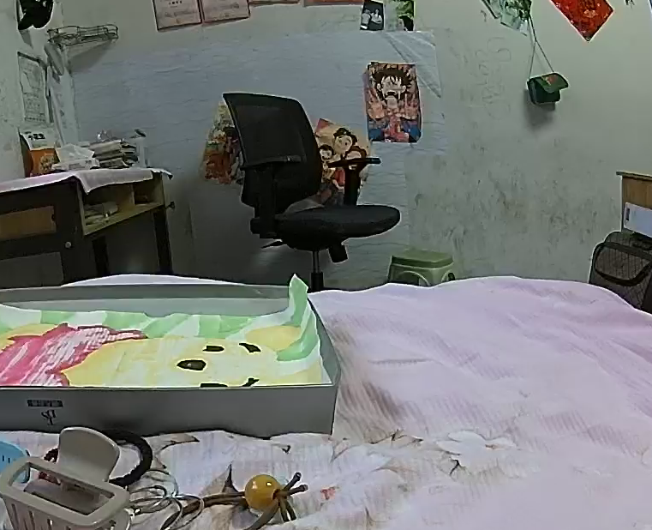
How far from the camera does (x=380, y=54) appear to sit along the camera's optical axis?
7.465 ft

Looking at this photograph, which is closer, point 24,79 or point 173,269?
point 24,79

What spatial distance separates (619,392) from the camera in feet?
1.297

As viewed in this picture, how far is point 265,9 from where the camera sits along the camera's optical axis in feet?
7.190

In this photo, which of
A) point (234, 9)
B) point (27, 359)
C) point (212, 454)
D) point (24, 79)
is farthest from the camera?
point (234, 9)

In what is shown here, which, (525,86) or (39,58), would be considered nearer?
(39,58)

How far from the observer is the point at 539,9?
7.529 ft

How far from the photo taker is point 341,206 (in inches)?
84.99

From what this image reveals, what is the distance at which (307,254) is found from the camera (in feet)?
7.835

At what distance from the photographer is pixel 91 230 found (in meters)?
1.224

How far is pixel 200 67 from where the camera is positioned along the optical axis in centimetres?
220.7

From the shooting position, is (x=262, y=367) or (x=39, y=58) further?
(x=39, y=58)

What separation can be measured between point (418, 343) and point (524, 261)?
220.6 centimetres

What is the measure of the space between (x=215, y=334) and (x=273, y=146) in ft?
5.373

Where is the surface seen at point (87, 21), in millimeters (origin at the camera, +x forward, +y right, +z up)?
(2097, -990, 1193)

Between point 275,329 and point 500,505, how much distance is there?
0.969 ft

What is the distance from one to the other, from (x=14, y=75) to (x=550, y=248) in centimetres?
243.6

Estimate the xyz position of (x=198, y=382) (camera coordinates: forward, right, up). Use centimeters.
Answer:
(38.0, -9.5, -8.7)

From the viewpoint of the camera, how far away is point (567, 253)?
2506 millimetres

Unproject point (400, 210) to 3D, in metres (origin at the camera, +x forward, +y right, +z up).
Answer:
(2.402, 0.345, 0.255)

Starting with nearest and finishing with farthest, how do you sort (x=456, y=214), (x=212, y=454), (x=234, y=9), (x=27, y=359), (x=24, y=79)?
(x=212, y=454), (x=27, y=359), (x=24, y=79), (x=234, y=9), (x=456, y=214)

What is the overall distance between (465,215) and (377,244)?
0.454 meters

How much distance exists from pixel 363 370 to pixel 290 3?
219.7 centimetres
